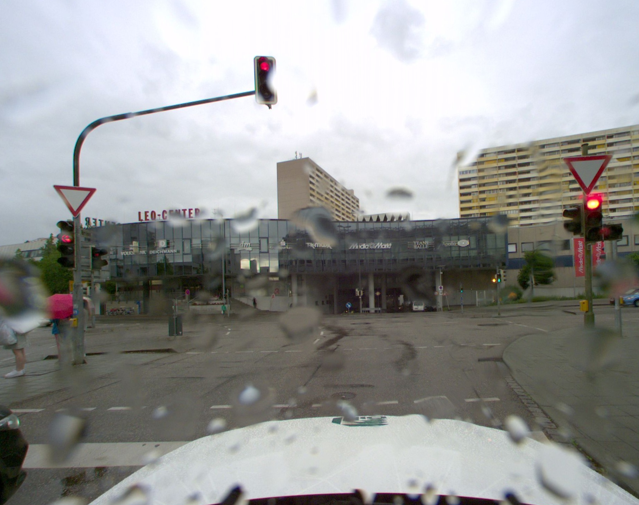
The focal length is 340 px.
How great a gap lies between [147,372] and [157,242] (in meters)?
41.6

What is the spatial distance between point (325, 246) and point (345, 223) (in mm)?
4344

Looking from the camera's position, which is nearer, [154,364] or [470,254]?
[154,364]

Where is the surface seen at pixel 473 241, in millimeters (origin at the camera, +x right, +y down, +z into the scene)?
(21582, -1583, 44949)

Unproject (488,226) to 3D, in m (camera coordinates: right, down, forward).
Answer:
(23.27, -3.53, 44.46)

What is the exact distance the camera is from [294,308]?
156 feet

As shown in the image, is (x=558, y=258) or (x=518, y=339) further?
(x=558, y=258)

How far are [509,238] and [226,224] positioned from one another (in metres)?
41.4

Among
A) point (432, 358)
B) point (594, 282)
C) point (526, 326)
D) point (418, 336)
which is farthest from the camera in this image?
point (594, 282)

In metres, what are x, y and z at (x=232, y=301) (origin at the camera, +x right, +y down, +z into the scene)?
(-11.75, 6.80, 47.61)

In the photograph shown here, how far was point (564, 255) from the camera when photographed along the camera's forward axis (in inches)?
1818

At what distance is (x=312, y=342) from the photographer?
11116 millimetres

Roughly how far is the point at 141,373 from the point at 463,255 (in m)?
45.1

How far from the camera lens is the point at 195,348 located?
10768 millimetres

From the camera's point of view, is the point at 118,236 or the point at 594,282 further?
the point at 594,282

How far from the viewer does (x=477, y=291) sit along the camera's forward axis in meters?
46.6

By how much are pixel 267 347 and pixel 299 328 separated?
7520 millimetres

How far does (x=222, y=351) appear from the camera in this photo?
972 centimetres

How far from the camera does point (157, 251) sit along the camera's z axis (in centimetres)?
4522

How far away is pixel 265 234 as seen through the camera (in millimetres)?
45040

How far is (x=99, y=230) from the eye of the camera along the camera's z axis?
9066 millimetres

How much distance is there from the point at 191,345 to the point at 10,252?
99.8m

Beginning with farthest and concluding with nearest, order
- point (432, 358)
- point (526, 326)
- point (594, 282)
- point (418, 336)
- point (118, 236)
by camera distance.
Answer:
point (594, 282), point (526, 326), point (418, 336), point (118, 236), point (432, 358)
